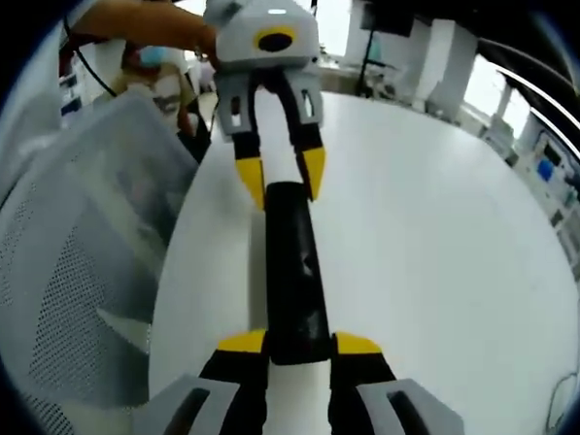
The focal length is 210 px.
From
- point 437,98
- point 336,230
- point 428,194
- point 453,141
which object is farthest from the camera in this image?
point 437,98

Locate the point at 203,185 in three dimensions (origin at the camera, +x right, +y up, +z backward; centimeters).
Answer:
(-11.2, 4.2, -24.9)

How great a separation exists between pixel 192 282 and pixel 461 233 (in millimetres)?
337

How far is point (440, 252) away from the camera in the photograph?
0.194 metres

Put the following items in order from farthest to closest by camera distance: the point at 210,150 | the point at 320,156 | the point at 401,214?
the point at 210,150
the point at 401,214
the point at 320,156

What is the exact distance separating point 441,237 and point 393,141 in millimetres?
257

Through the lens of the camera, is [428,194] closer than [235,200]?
No

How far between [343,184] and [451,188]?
0.727 feet

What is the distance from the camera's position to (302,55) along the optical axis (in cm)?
12.8

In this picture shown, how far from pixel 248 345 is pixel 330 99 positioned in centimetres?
64.8

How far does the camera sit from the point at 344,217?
22.1 centimetres

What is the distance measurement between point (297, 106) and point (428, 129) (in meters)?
0.577

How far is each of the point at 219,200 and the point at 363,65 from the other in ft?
6.166

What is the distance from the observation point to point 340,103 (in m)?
0.533

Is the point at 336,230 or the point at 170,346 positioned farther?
the point at 336,230

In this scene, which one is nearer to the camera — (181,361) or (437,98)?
(181,361)

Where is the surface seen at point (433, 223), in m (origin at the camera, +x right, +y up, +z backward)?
(0.189, -0.005, -0.224)

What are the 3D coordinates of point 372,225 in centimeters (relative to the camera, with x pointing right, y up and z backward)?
(9.2, -0.8, -21.6)

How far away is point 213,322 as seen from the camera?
0.141 meters

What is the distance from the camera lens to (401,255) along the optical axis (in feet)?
0.624

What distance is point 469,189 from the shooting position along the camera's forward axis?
297 millimetres

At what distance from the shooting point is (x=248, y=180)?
0.174 meters

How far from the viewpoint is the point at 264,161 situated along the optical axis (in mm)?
288
